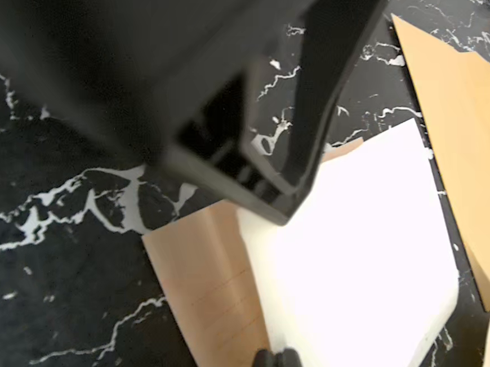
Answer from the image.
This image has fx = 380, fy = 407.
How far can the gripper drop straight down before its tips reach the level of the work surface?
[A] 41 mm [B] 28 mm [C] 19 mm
[A] 41 mm
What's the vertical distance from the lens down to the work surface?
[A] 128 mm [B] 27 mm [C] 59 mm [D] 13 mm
[A] 128 mm
